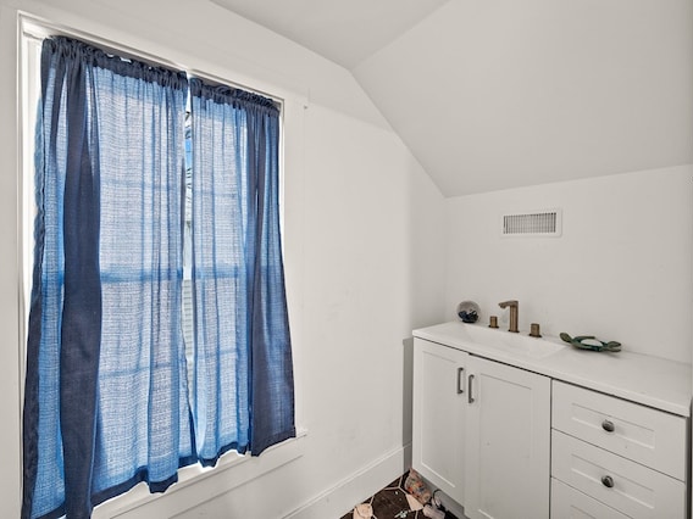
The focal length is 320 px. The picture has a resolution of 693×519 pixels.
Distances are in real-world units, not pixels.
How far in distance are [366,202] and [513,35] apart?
41.5 inches

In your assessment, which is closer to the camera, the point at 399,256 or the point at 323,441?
the point at 323,441

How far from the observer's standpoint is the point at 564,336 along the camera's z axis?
1732mm

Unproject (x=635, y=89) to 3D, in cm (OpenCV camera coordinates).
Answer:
(122, -72, 134)

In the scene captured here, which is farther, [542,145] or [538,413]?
[542,145]

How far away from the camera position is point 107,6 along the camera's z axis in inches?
45.5

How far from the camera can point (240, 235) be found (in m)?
1.47

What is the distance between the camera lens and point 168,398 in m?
1.29

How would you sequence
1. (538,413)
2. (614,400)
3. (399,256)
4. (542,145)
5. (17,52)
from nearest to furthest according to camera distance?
(17,52) → (614,400) → (538,413) → (542,145) → (399,256)

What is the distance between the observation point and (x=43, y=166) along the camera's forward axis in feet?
3.50

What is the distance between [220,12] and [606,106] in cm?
177

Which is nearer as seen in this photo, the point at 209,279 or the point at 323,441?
the point at 209,279

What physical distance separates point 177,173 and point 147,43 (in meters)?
0.48

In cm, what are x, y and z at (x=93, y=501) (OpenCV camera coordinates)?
(-87, 83, 114)

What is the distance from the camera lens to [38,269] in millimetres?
1051

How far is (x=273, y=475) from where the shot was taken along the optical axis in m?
1.60

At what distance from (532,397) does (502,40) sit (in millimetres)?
1613

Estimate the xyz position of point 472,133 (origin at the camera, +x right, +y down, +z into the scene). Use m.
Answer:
(0.74, -0.74, 1.89)

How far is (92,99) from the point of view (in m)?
1.13

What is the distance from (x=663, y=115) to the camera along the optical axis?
135 centimetres

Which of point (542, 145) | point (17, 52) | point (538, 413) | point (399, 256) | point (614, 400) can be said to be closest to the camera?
point (17, 52)

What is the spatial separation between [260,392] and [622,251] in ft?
6.32

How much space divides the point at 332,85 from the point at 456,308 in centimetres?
170
